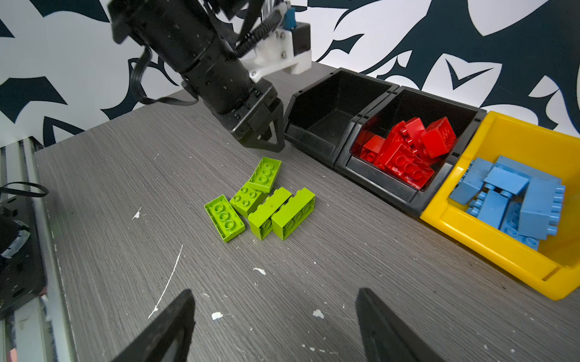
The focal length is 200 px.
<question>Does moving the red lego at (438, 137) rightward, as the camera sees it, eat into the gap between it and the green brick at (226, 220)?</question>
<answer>no</answer>
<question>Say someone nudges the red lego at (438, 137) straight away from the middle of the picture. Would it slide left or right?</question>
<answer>right</answer>
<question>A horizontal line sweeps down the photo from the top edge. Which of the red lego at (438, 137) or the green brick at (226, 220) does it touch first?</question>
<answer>the red lego</answer>
